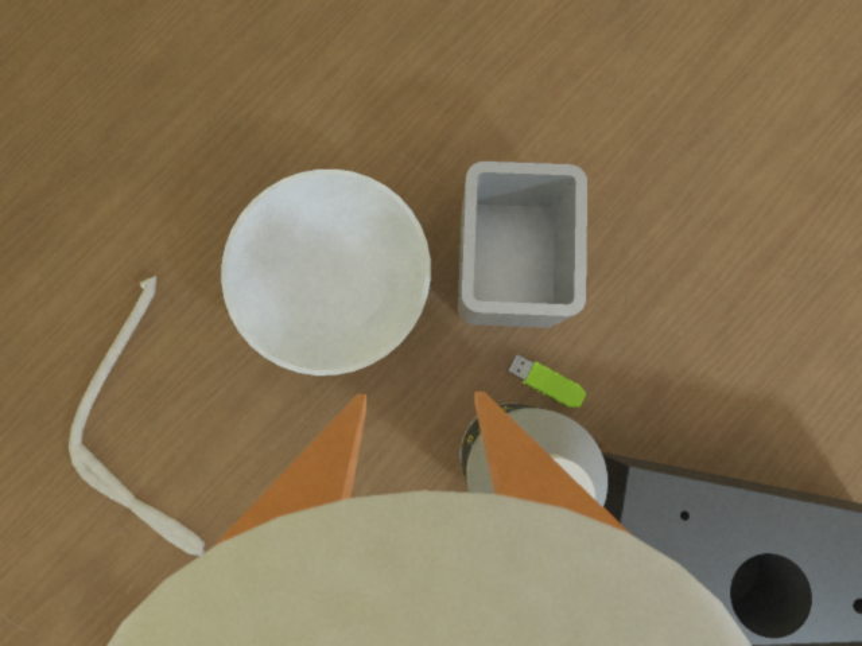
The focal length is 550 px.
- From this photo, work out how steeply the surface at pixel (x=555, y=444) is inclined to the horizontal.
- roughly 54 degrees
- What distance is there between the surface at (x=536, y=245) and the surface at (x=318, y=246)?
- roughly 139 millimetres
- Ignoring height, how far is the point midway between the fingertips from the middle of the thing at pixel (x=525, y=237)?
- roughly 98 millimetres
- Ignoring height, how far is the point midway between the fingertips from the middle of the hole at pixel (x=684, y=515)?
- roughly 139 millimetres
